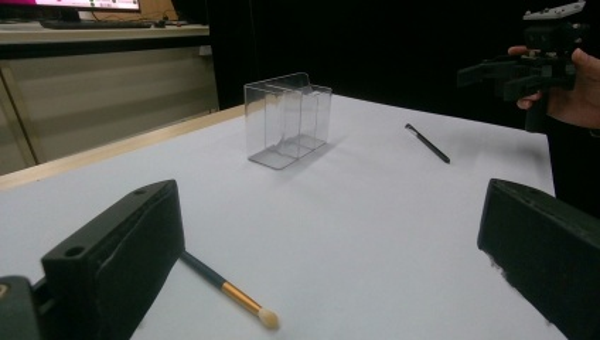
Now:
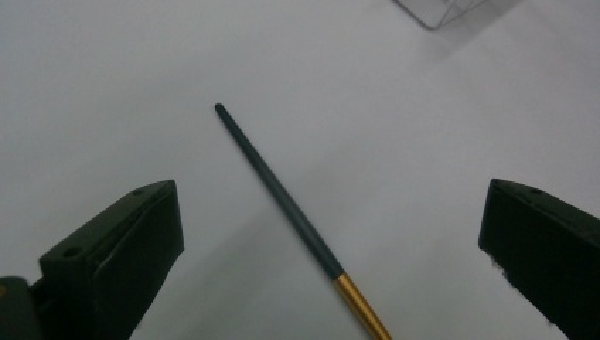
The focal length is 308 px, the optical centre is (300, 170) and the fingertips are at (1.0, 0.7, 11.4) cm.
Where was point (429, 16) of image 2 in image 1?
[277, 164]
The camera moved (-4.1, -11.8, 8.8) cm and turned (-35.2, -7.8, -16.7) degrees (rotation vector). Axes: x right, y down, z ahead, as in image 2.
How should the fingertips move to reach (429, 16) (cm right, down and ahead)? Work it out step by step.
In image 1: (277, 164)
Lens distortion: small
Corrected for the turn = (277, 164) rotated by (35.2, 7.8, 16.7) degrees = (356, -55)
Disparity in x = 356 − 429 = -73 px
Pixels from centre = 356 − 300 = 56 px
Depth = (focal length × move right − pixels from centre × move ahead) ÷ disparity = (308 × (-4.1) − 56 × 8.8) ÷ (-73) = (-1262.8 − 492.8) ÷ (-73) = -1755.6 ÷ (-73) = 24.0 cm
Right of the camera ≈ 10.2 cm
Down from the camera ≈ -12.1 cm
Offset = (right, down, depth) − fingertips = (10.2, -12.1, 24.0) − (1.0, 0.7, 11.4) = (9.2, -12.8, 12.6) cm
Between the fingers? no
